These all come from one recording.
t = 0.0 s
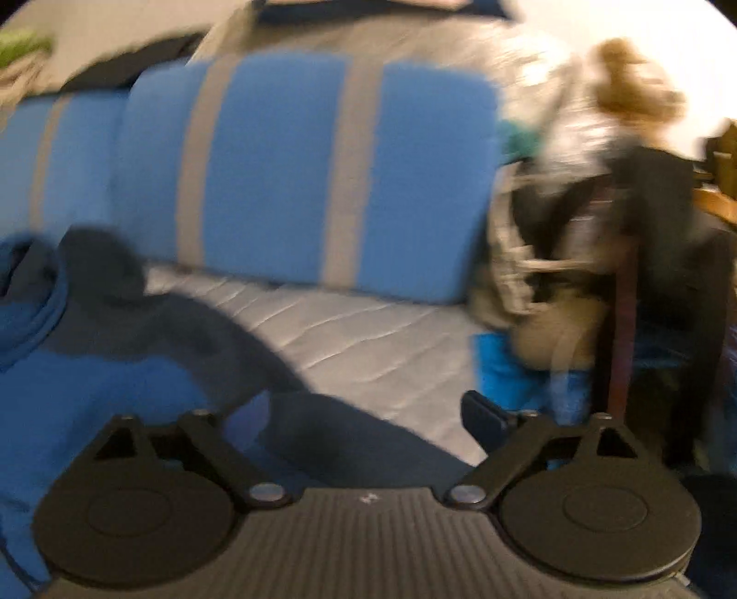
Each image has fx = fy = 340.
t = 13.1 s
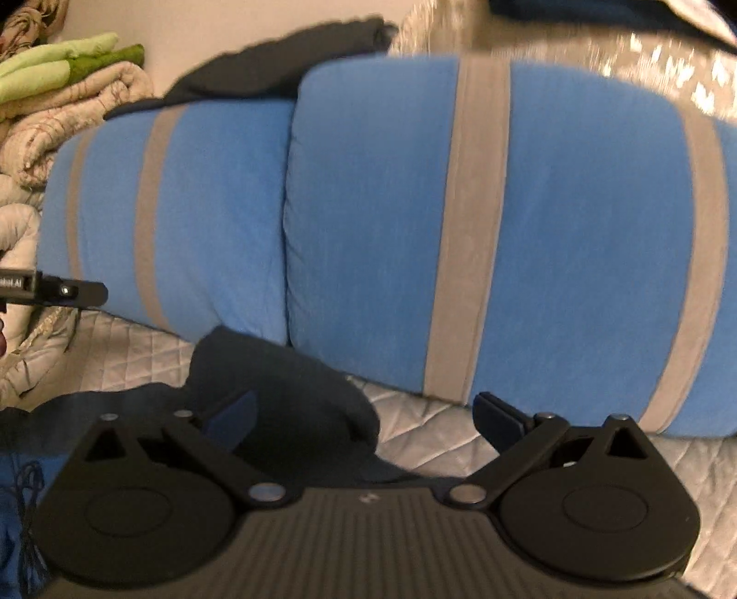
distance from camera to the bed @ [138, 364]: 36.7 centimeters.
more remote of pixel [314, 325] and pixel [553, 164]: Pixel [314, 325].
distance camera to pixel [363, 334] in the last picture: 28.5 centimeters.
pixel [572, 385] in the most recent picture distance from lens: 22.9 centimeters.
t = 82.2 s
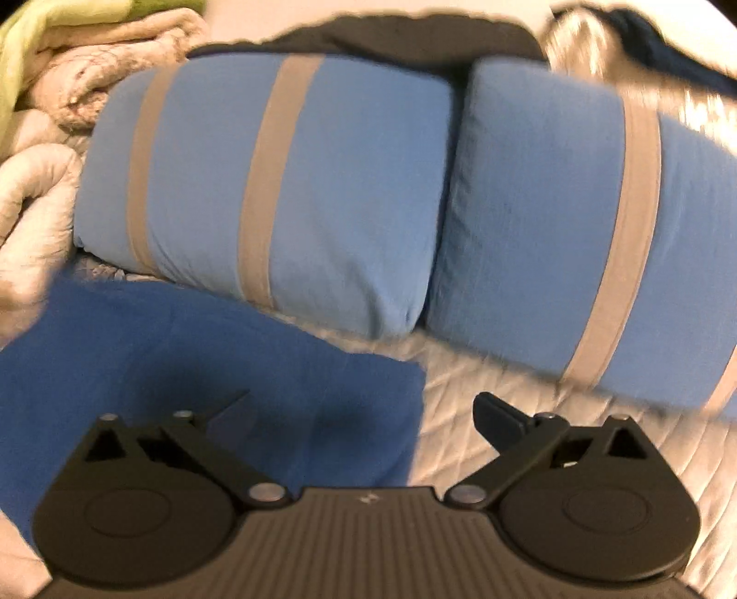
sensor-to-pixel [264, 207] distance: 33.8 centimeters.
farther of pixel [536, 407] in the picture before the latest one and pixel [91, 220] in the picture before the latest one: Pixel [91, 220] in the picture before the latest one.
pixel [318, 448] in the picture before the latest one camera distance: 22.1 centimeters.
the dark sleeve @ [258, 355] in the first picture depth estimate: 31.3 centimeters.
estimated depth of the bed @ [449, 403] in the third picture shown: 32.7 centimeters.
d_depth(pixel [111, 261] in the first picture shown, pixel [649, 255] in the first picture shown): 8.4 centimeters.
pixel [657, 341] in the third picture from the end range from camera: 23.9 centimeters.
